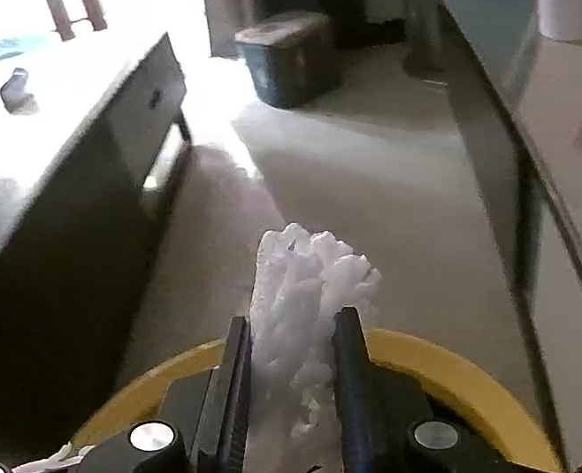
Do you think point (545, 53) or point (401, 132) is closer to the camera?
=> Point (545, 53)
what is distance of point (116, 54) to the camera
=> Approx. 51.7 inches
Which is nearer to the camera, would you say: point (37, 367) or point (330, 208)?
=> Point (37, 367)
